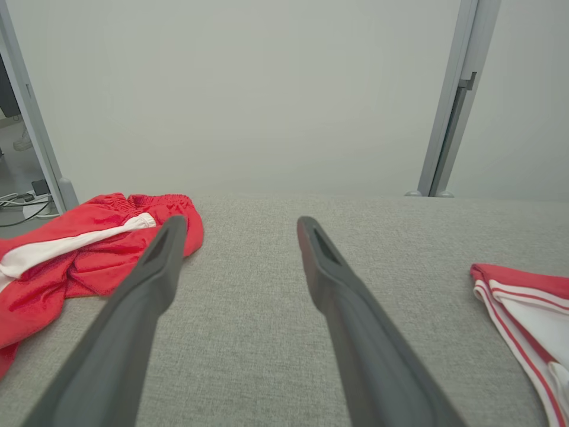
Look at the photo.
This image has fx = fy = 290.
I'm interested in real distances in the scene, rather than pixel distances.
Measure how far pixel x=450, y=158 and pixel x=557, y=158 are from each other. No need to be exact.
approximately 220 mm
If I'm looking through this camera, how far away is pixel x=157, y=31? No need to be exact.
approximately 578 mm
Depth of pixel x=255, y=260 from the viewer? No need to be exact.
approximately 291 mm
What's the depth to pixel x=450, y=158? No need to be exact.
approximately 683 mm
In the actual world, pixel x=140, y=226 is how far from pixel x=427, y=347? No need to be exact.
approximately 280 mm
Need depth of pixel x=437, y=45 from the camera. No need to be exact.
approximately 570 mm
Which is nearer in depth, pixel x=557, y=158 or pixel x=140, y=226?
pixel x=140, y=226
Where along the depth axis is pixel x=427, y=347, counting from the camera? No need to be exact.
approximately 213 mm
